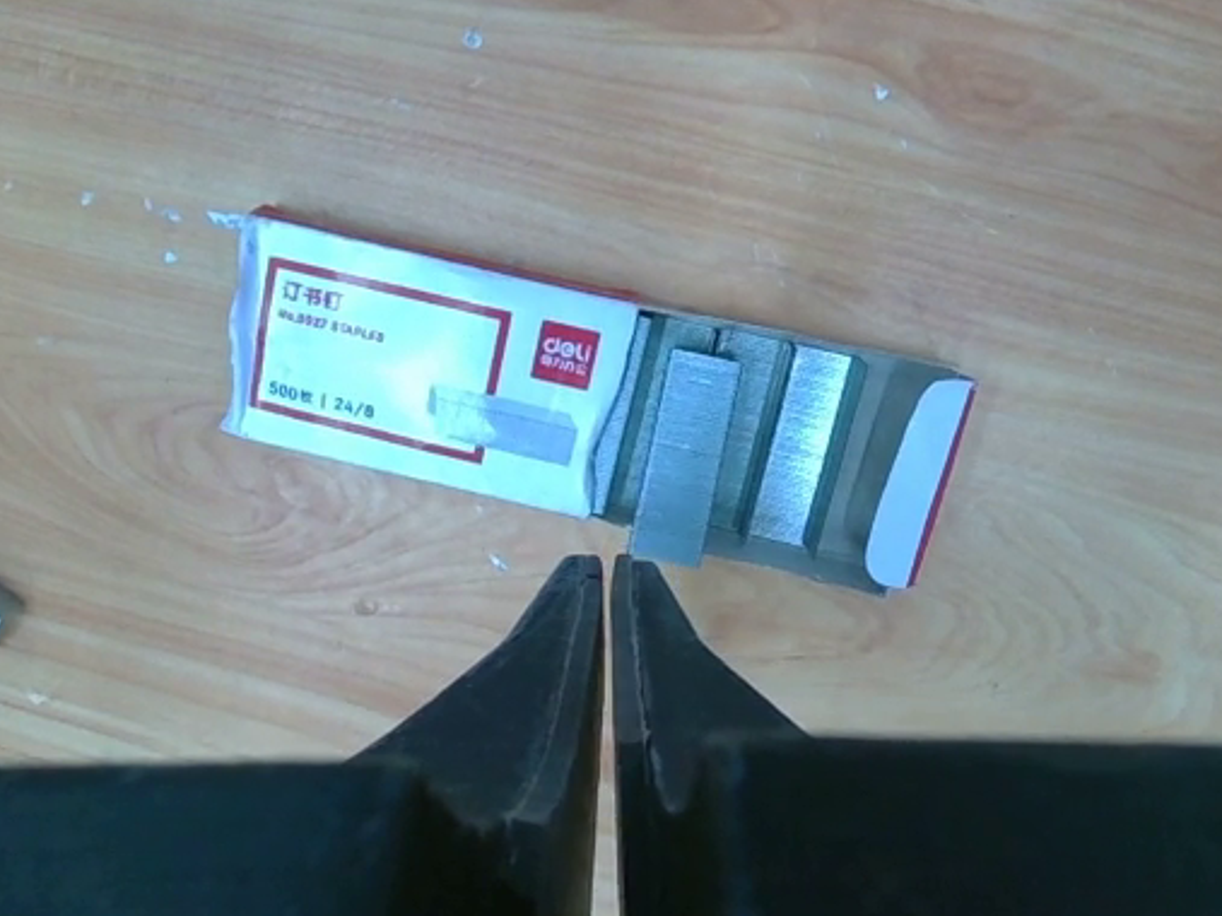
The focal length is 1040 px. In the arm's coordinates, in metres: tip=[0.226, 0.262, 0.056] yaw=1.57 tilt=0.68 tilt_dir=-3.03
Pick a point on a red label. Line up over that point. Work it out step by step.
Red label: at (562, 360)
Going straight down, the gripper lands at: (592, 528)
Gap right in the picture ≈ -0.005 m
Gap up in the picture ≈ 0.030 m
Picture right, in the arm's axes = (cos(yaw), sin(yaw)) = (cos(1.57), sin(1.57)) = (0.001, 1.000)
Picture up, in the arm's axes = (-sin(yaw), cos(yaw)) = (-1.000, 0.001)
Move = gap right × picture right + gap up × picture up = -0.005 × (0.001, 1.000) + 0.030 × (-1.000, 0.001) = (-0.030, -0.005) m
Target = tip + move = (0.226, 0.262) + (-0.030, -0.005) = (0.196, 0.257) m
Distance to move = √((-0.030)² + (-0.005)²) = 0.030 m
Lined up already (within 0.02 m)? 0.030 ≥ 0.02, so no
